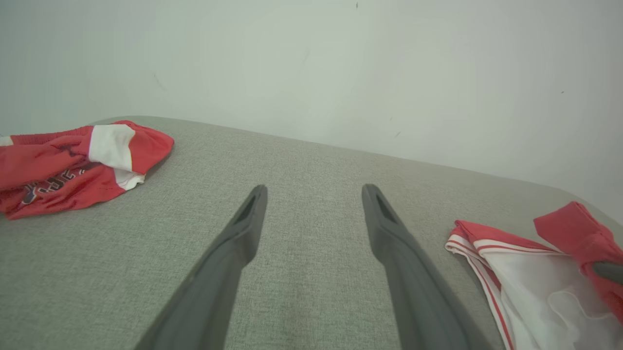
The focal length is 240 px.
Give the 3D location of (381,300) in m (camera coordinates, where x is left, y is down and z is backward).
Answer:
(-0.057, 0.096, -0.192)

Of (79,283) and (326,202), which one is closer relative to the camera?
(79,283)

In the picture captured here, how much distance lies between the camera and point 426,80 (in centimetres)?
53.1

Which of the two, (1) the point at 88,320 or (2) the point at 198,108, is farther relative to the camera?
(2) the point at 198,108

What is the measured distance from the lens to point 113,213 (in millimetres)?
212

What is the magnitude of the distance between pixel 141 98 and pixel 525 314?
749 mm

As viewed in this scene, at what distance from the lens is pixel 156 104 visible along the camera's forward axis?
548mm

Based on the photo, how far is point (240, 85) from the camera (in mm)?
531

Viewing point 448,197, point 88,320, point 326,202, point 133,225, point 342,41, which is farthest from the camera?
point 342,41

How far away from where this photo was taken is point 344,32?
478 mm

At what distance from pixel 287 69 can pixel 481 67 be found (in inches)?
17.11

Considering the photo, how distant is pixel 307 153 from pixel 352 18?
1.011 feet

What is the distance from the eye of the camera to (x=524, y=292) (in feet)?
0.662

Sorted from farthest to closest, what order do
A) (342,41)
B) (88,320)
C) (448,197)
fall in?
(342,41), (448,197), (88,320)

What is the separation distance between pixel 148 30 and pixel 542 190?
88.3cm

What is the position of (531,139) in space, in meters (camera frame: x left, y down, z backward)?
(-0.593, -0.122, -0.612)

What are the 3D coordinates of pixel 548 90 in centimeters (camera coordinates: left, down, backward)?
(-57.6, -23.0, -54.1)

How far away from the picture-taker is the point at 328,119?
577 millimetres

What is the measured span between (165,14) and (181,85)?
136mm

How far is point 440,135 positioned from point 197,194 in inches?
23.32

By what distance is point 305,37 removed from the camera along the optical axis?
482 millimetres

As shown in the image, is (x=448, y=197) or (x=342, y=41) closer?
(x=448, y=197)

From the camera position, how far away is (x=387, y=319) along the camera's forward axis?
18.1 centimetres
